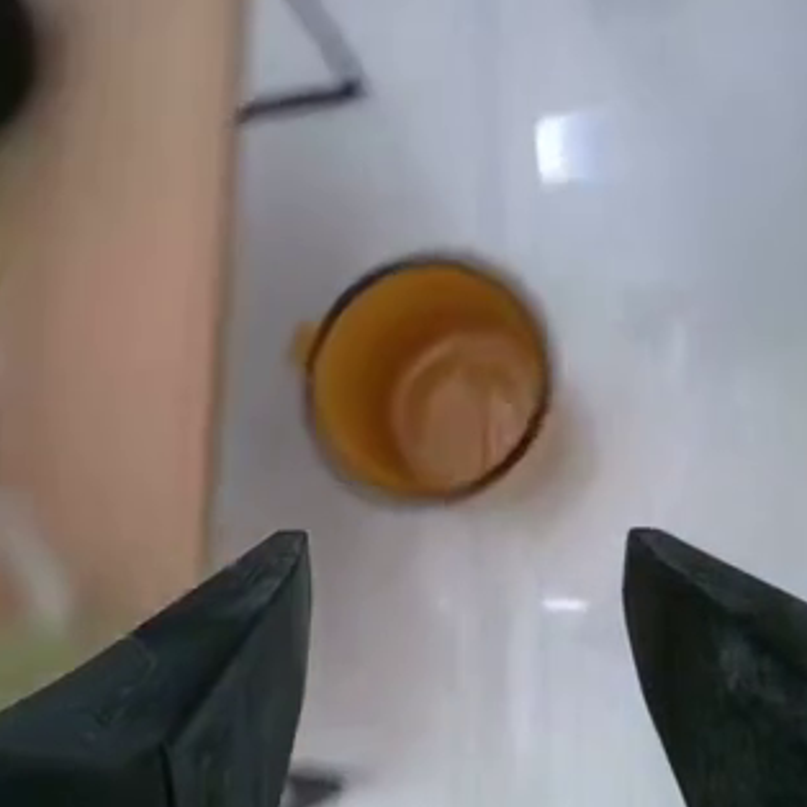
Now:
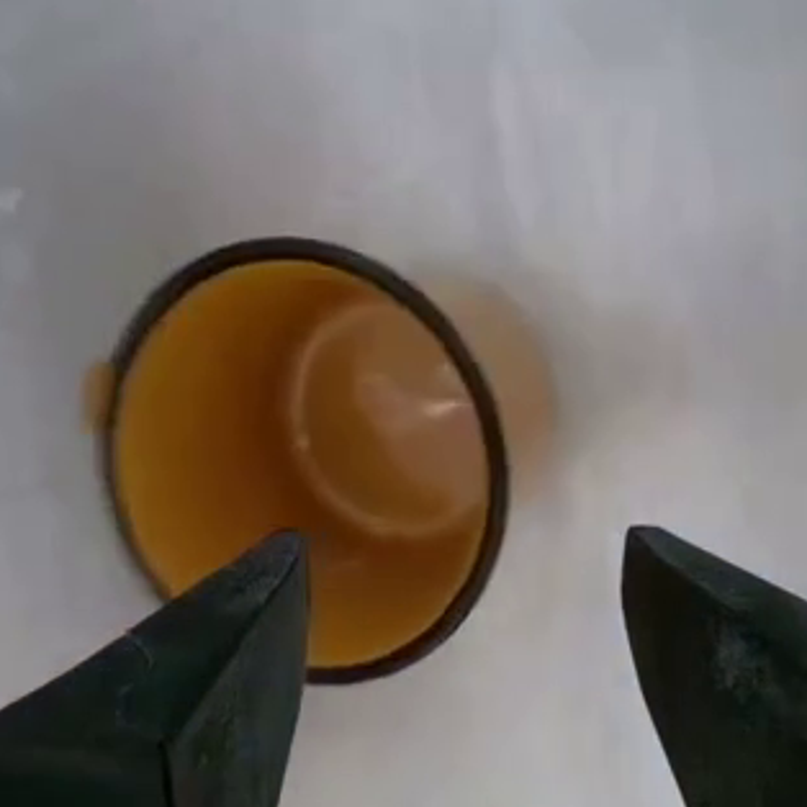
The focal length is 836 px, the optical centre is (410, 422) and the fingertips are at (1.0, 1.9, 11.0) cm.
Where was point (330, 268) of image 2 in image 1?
[469, 280]
